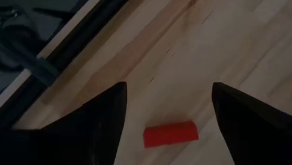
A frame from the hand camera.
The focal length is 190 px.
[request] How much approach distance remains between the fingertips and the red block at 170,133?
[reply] Estimated 7.8 cm.
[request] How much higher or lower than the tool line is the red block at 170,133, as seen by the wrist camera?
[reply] That's 9.6 cm down, gripper frame.
